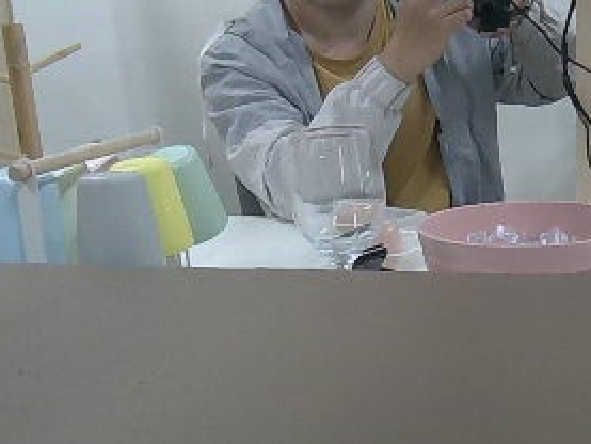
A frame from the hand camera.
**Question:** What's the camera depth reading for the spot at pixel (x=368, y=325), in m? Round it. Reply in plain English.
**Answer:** From where the picture was taken, the spot at pixel (x=368, y=325) is about 0.59 m away.

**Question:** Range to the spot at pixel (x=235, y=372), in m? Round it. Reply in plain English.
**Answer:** The depth at the spot at pixel (x=235, y=372) is 0.53 m.

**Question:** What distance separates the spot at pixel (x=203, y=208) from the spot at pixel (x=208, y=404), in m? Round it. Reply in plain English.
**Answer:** The 3D distance between the spot at pixel (x=203, y=208) and the spot at pixel (x=208, y=404) comes to 0.51 m.

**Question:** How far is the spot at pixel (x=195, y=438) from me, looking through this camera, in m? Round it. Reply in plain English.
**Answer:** By my estimate, the spot at pixel (x=195, y=438) is 0.45 m from the camera.

